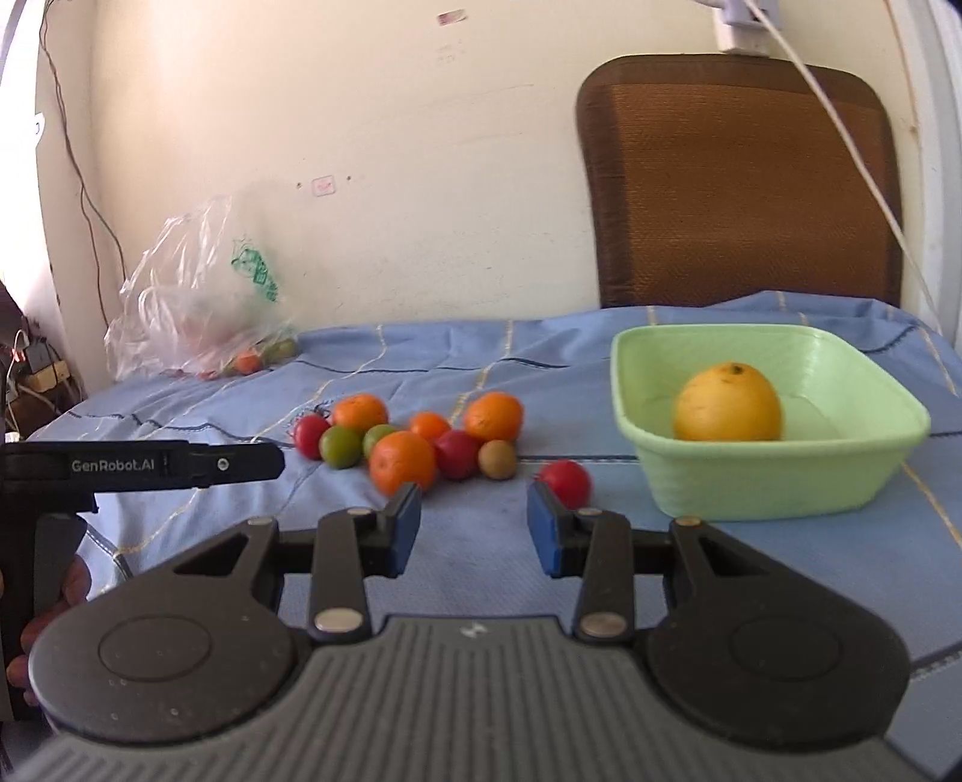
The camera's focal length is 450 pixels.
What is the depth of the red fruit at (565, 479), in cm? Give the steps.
True span ≈ 2.6 cm
Opposite edges: (549, 464), (589, 501)
Apparent span = √((589 − 549)² + (501 − 464)²) = 54 px
Distance from the camera = focal length × true span / apparent span = 450 × 2.6 / 54 = 21.7 cm
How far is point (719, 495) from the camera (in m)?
0.170
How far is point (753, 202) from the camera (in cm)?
35.4
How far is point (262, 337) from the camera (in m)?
0.532
